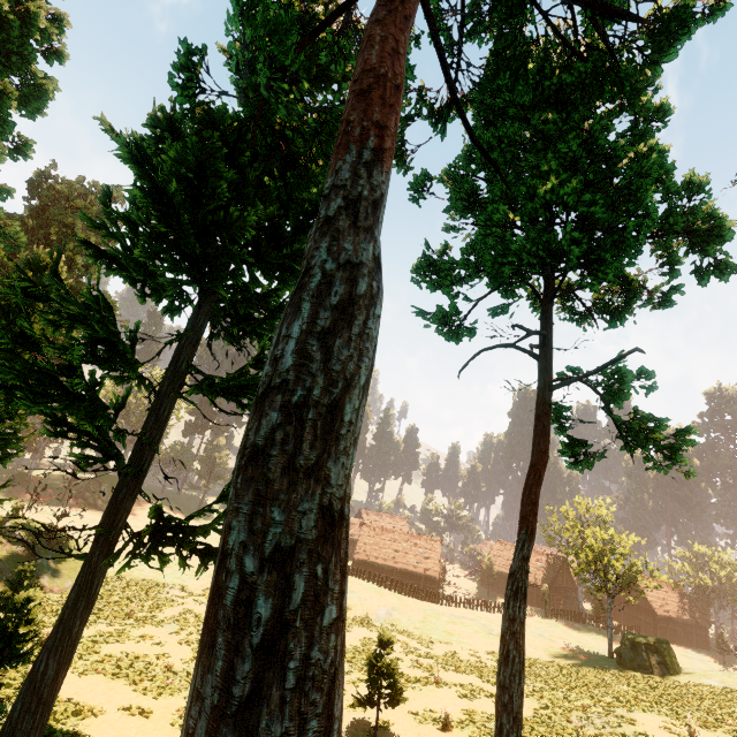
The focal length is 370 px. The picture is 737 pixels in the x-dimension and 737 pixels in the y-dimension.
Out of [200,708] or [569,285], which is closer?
[200,708]

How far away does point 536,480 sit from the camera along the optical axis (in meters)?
12.7

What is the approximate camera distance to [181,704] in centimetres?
1507

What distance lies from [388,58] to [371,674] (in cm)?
1980

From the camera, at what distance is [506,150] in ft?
46.8

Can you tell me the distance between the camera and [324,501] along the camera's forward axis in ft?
8.76

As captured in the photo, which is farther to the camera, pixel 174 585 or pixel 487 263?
pixel 174 585

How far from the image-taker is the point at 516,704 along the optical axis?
10.6 meters

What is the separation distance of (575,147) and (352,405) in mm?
13165

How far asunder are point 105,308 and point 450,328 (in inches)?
437

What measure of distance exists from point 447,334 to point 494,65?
31.5 feet

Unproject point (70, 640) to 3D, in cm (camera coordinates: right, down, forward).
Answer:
(-789, 722, 977)

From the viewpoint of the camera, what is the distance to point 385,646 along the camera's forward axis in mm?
15227

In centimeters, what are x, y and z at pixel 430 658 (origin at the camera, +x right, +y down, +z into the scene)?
(428, 2012, 2559)

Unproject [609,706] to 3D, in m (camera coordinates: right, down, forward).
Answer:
(12.60, 17.66, 19.25)

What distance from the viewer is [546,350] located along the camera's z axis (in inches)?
552

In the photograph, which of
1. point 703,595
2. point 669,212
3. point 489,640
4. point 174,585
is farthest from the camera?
point 703,595

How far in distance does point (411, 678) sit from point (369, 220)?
25963mm

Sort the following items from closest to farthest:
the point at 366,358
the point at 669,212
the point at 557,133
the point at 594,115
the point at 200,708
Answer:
the point at 200,708, the point at 366,358, the point at 669,212, the point at 557,133, the point at 594,115

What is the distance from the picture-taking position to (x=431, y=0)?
54.0 feet

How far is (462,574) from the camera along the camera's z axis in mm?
72375

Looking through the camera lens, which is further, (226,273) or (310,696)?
(226,273)

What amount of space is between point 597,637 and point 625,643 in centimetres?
1746
